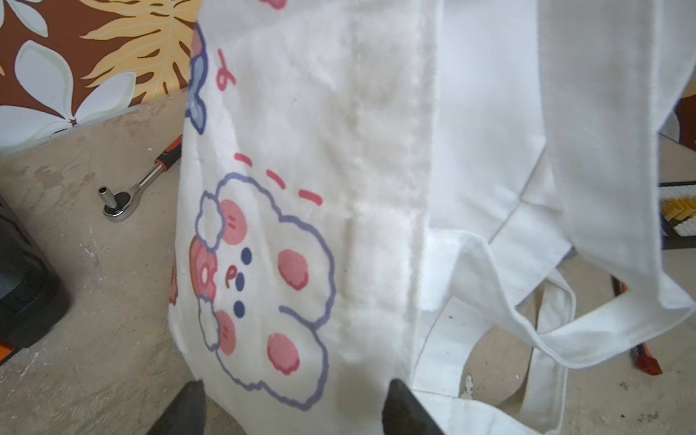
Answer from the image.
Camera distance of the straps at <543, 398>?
Depth: 28.5 centimetres.
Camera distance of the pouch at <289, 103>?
Depth: 10.8 centimetres.
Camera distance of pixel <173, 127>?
Depth: 43.7 centimetres.
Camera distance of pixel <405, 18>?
Depth: 8.3 centimetres.
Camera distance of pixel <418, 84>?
Depth: 8.5 centimetres.
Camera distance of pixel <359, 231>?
Depth: 9.7 centimetres.
